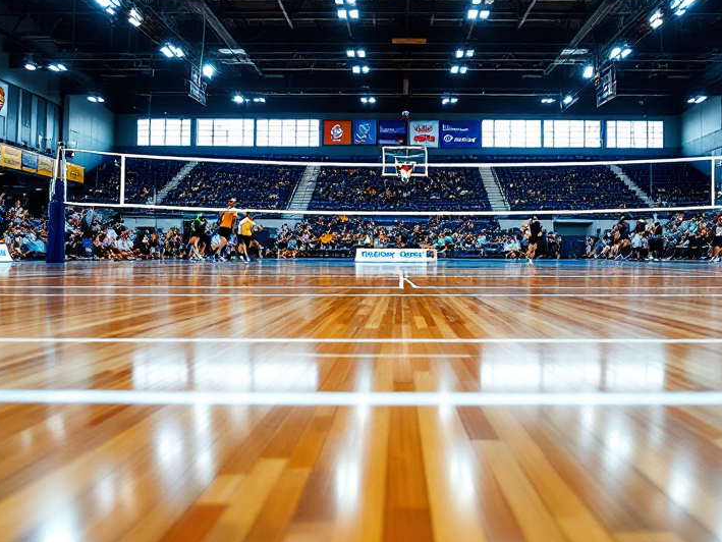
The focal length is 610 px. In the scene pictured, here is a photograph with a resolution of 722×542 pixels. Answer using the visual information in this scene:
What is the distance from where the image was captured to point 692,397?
1338mm

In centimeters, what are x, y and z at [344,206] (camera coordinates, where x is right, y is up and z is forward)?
(-73, 315, 2925)

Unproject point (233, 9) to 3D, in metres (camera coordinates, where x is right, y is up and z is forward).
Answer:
(-4.24, 8.79, 20.21)

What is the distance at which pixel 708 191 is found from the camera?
28.9m

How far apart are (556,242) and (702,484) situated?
24.4 metres

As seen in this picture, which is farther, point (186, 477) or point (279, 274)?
point (279, 274)

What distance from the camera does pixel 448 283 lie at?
22.0 ft

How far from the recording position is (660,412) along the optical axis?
1.23 m

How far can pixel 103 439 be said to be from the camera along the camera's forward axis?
109 centimetres

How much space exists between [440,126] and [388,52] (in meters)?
9.64

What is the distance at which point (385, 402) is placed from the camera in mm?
1346

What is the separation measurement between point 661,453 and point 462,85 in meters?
27.7

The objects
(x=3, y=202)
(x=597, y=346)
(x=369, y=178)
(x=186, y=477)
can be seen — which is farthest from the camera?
(x=369, y=178)

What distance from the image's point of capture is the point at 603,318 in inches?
118

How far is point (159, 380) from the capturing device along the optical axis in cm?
159

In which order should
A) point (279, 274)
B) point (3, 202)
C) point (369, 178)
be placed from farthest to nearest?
point (369, 178), point (3, 202), point (279, 274)

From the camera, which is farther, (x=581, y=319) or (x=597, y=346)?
(x=581, y=319)

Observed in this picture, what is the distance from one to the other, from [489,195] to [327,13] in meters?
13.1

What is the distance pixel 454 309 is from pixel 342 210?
2563cm

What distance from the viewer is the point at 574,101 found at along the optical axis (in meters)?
26.1

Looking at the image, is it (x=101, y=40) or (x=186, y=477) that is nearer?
(x=186, y=477)

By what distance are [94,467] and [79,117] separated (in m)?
32.7

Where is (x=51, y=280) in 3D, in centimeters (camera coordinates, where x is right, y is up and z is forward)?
(-330, -9, 675)
